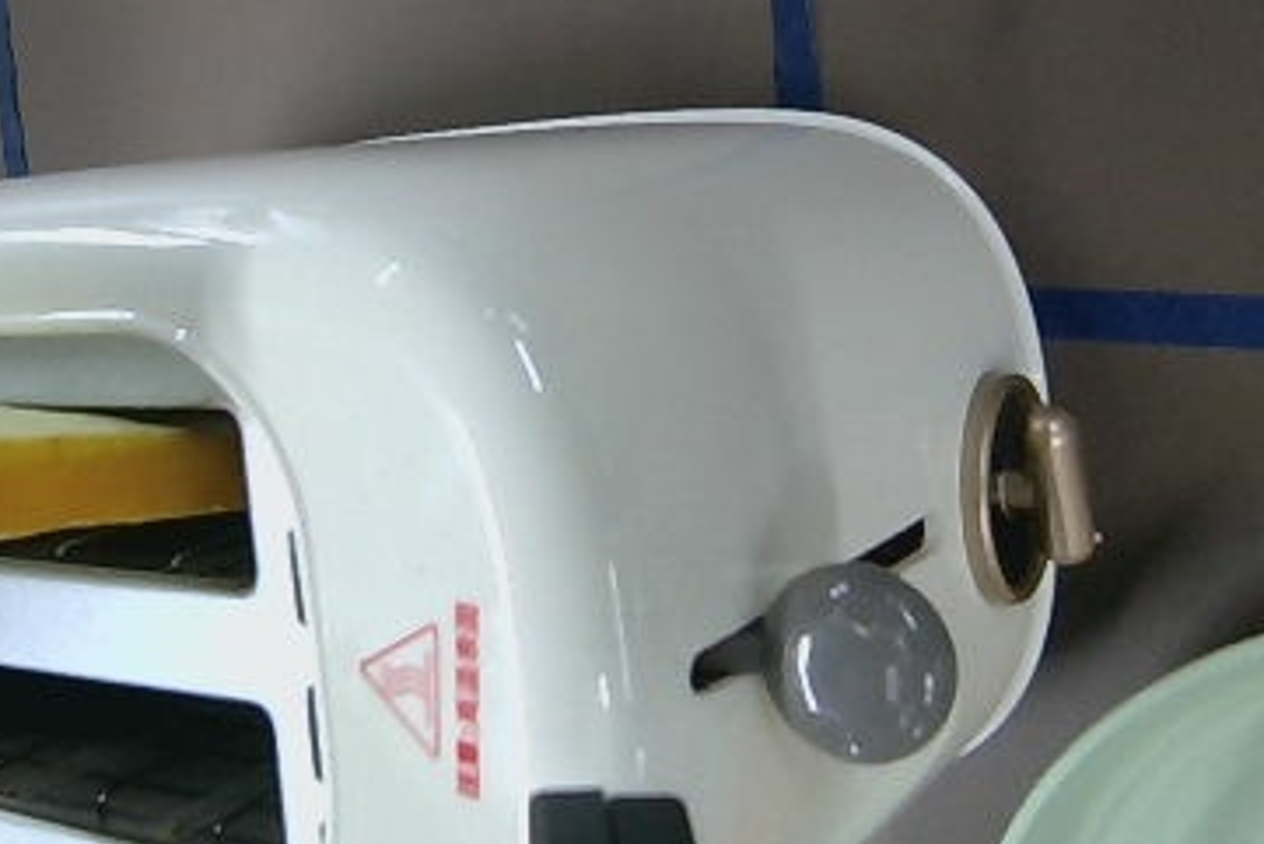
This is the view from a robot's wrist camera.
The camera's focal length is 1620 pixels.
What's the minimum gripper opening that fits around the small round greyish knob at pixel (856,674) in cm? Answer in a sentence.
=> In reality, the small round greyish knob at pixel (856,674) is 2.2 cm wide.
Find the depth of the small round greyish knob at pixel (856,674). (in cm) Answer in a sentence.
=> Seen from the camera, the small round greyish knob at pixel (856,674) lies at a depth of 19.3 cm.
Tell me the distance between the camera and the red triangle. (in cm) Answer in a sentence.
=> In camera coordinates, the red triangle has a depth of 20.2 cm.
